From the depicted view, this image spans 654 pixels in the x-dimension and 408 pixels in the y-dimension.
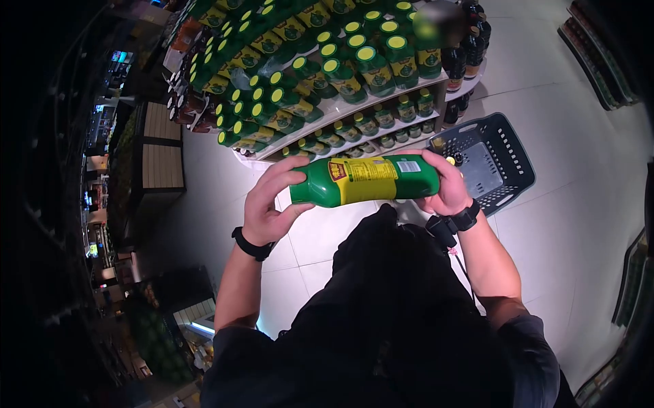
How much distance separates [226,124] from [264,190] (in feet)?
1.80

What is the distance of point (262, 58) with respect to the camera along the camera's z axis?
510 mm

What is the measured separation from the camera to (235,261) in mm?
314

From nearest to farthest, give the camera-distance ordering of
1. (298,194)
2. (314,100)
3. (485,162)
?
(298,194), (314,100), (485,162)

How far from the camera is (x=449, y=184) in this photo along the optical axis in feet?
0.99

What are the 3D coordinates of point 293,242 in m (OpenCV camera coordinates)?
(-0.417, 0.270, 1.719)

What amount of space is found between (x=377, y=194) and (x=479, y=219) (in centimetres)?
20.0

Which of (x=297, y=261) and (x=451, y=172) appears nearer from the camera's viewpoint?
(x=451, y=172)

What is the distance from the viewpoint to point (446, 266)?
1.273ft

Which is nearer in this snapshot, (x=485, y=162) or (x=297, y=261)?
(x=485, y=162)

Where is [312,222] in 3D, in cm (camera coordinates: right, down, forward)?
(-23.8, 9.3, 161.0)

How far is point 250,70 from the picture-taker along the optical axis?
532mm

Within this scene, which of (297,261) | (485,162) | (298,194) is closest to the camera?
(298,194)

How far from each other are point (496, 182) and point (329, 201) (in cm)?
135.2

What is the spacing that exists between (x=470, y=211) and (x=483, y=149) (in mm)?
1171

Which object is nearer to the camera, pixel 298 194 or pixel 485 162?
pixel 298 194

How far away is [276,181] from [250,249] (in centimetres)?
13.9

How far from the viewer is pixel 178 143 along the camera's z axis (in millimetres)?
2148

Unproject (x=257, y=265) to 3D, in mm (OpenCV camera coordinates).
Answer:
(-147, 95, 330)

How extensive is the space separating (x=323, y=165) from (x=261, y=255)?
184mm

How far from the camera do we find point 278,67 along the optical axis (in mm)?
560

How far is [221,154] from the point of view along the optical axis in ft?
6.11

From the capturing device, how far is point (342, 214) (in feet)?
4.95
